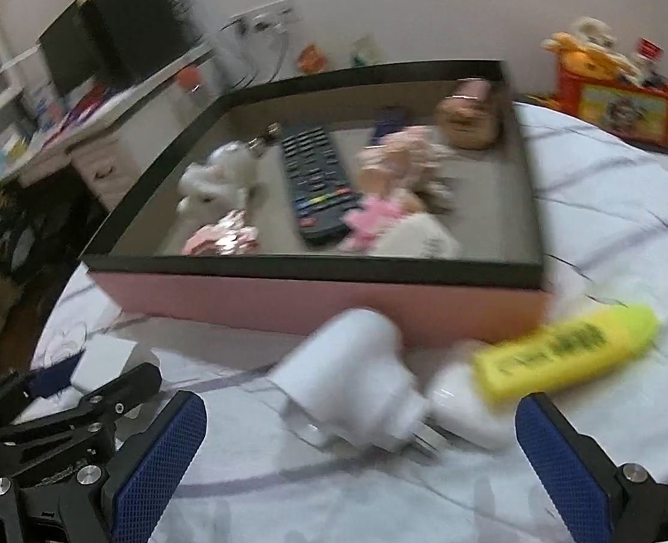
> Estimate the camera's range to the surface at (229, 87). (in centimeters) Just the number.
123.4
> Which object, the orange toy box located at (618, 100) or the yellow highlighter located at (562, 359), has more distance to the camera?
orange toy box
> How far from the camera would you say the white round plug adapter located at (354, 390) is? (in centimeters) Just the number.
12.4
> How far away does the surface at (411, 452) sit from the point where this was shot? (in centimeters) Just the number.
13.9
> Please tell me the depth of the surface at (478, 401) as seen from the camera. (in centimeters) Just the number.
13.0
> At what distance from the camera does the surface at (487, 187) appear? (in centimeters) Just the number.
22.9
